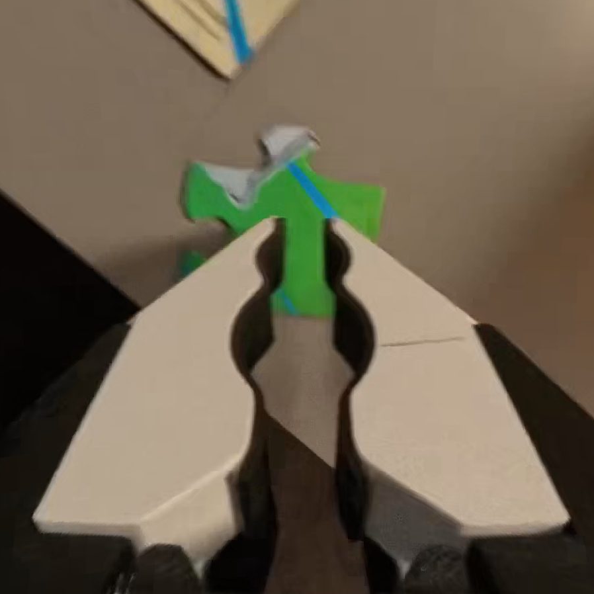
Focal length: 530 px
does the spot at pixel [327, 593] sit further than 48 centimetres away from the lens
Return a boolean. False
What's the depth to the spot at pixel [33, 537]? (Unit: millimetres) The camera is 65 millimetres from the spot at pixel [33, 537].
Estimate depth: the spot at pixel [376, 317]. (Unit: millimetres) It's roughly 98 millimetres from the lens.
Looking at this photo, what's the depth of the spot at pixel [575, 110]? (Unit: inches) It's 6.3 inches away.
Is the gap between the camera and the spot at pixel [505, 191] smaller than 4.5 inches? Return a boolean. False
